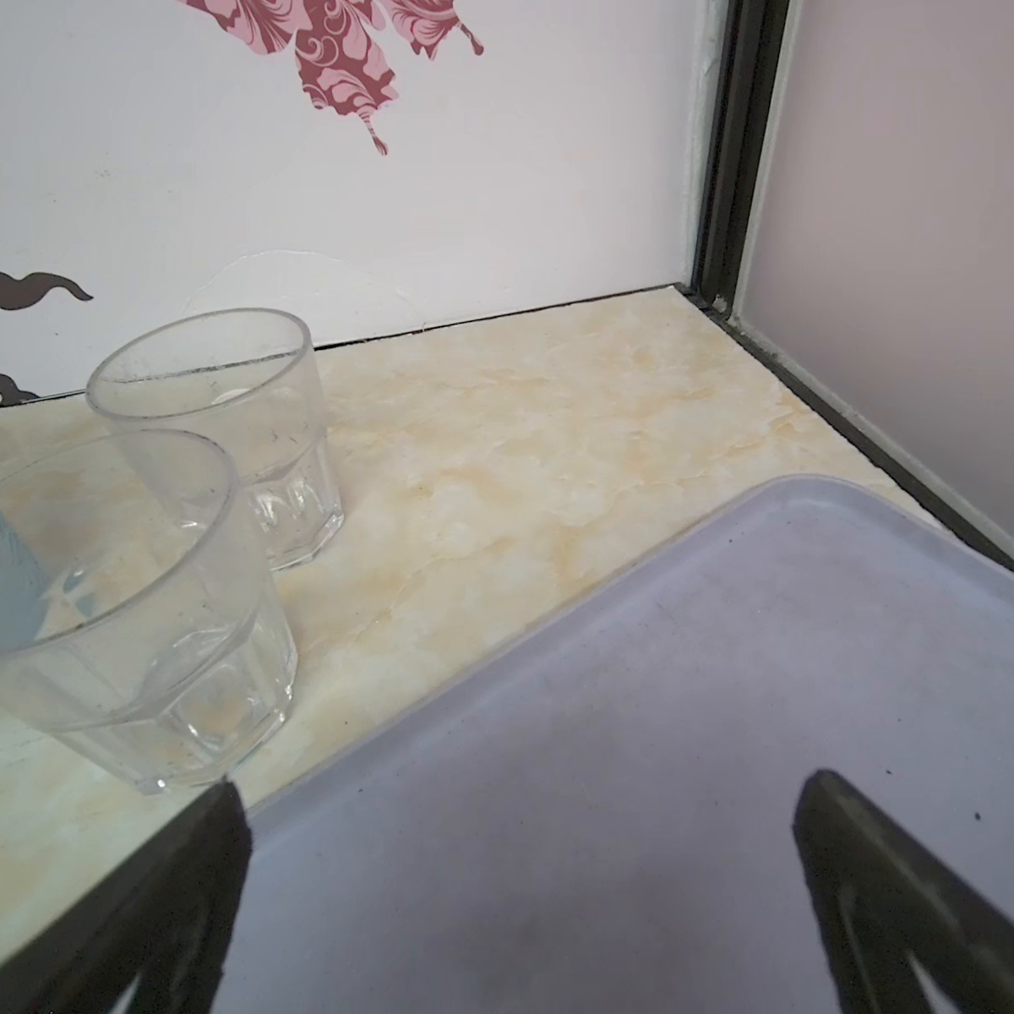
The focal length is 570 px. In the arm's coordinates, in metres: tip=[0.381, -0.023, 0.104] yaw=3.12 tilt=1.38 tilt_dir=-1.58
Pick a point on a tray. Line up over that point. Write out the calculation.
Tray: at (542, 850)
Where the gripper would land: (541, 971)
Offset right in the image ~ 0.001 m
Offset up in the image ~ 0.027 m
Image right, in the arm's axes = (cos(yaw), sin(yaw)) = (cos(3.12), sin(3.12)) = (-1.000, 0.022)
Image up, in the arm's axes = (-sin(yaw), cos(yaw)) = (-0.022, -1.000)
Move = offset right * image right + offset up * image up = 0.001 * (-1.000, 0.022) + 0.027 * (-0.022, -1.000) = (-0.002, -0.027) m
New position = tip + move = (0.381, -0.023) + (-0.002, -0.027) = (0.379, -0.050) m
Length of the move = sqrt((-0.002)**2 + (-0.027)**2) = 0.027 m
Lined up to begin with (within 0.02 m)? 0.027 >= 0.02, so no
